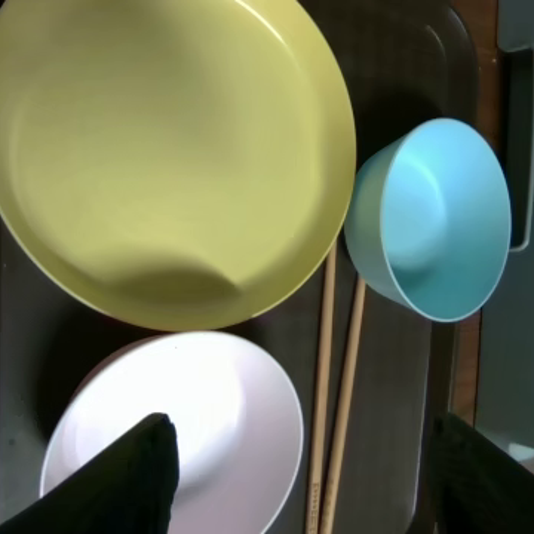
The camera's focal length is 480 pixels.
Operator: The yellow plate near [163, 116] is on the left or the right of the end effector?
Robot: left
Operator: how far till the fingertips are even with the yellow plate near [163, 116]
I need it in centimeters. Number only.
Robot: 18
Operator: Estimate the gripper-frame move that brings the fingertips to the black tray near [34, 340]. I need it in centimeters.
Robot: left 12; down 5; forward 11
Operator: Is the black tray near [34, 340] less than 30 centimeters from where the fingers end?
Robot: yes
